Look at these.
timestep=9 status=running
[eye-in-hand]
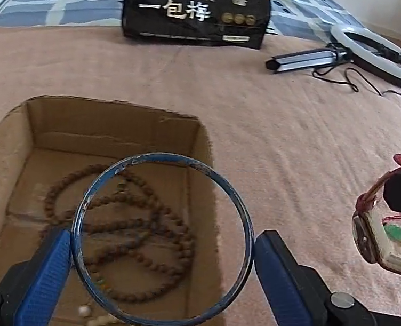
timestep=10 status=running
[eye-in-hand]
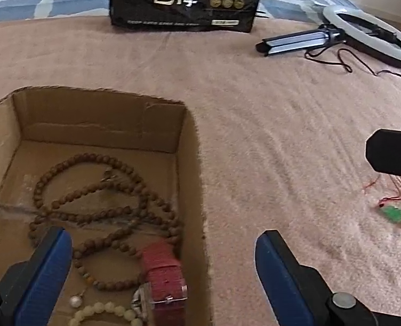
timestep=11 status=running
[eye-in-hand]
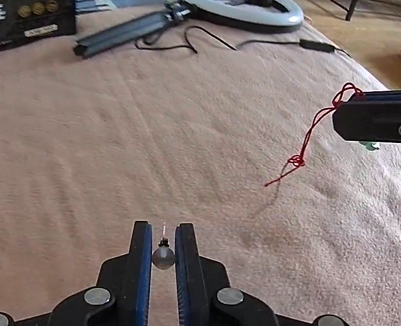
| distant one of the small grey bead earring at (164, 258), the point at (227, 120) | point at (227, 120) |
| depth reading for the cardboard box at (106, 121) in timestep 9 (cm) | 28.0 |
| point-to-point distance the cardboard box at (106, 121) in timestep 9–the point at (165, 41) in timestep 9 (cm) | 25.9 |
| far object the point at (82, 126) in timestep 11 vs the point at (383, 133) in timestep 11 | point at (82, 126) in timestep 11 |
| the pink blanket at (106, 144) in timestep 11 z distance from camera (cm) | 30.4 |
